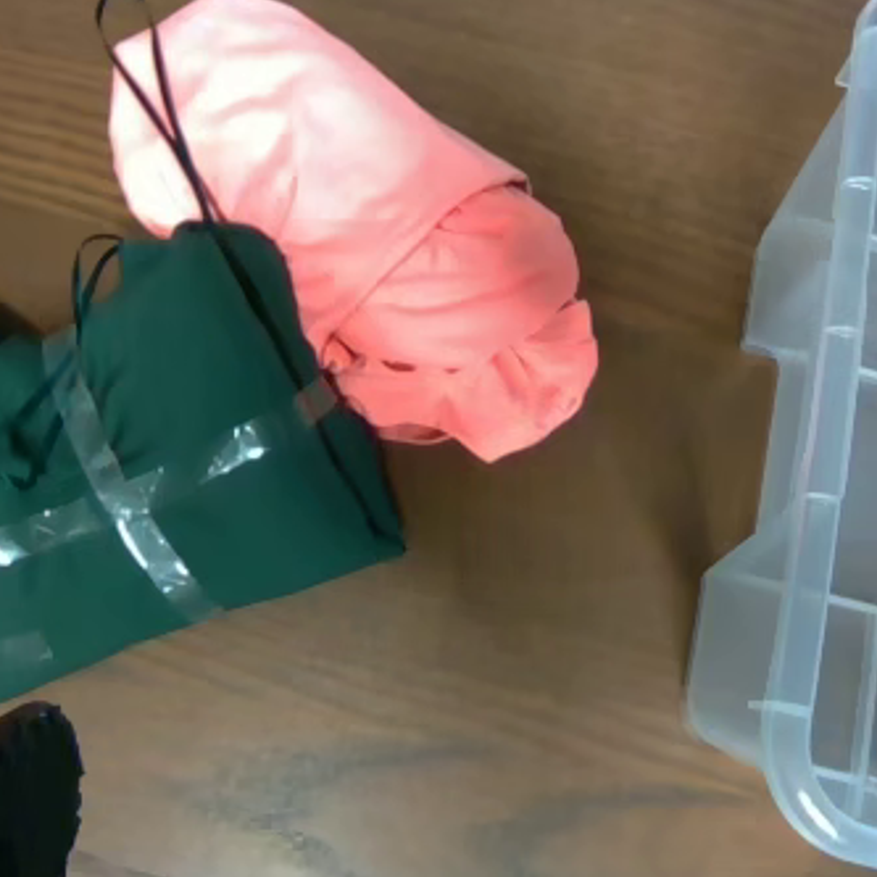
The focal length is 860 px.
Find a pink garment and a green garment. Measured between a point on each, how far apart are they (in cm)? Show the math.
Pink garment: at (427, 254), depth ≈ 32.6 cm
Green garment: at (288, 522), depth ≈ 30.8 cm
Offset across the image ≈ 11.2 cm
Depth offset = 32.6 - 30.8 = 1.8 cm
Total distance = √(offset across the image² + depth offset²) = √(11.2² + 1.8²) = 11.3 cm
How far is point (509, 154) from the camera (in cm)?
40.5
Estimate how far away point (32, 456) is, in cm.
28.9
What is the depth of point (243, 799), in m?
0.323
